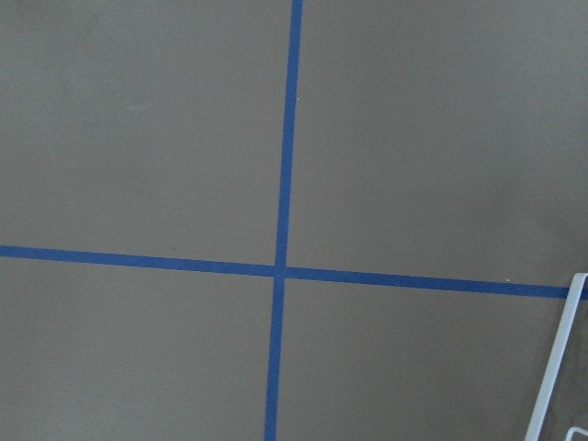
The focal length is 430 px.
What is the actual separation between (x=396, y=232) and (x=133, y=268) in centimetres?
24.1

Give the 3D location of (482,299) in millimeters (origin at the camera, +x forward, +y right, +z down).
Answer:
(373, 165, 67)

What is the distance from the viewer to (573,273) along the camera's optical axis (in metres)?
0.372

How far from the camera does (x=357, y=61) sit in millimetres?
398

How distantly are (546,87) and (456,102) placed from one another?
83 millimetres

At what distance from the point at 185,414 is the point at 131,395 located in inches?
2.02

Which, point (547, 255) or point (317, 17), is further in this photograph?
point (317, 17)

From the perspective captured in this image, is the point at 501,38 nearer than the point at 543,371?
No

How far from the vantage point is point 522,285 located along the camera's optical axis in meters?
0.372

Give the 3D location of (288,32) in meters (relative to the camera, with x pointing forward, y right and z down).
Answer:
(0.403, -0.006, -0.179)

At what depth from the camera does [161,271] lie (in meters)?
0.388

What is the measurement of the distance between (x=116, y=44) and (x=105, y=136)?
90 mm

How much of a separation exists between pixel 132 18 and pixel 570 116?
0.418 meters

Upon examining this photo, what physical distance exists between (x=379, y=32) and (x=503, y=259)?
0.236 m

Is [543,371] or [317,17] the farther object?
[317,17]

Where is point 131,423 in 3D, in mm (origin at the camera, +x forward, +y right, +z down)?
(379, -144, 179)

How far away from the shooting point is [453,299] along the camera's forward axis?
375 mm

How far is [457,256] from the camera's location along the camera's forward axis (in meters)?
0.378

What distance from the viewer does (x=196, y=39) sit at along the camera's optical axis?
1.330 feet

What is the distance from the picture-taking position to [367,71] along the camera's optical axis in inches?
15.60

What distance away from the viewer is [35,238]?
0.396 metres
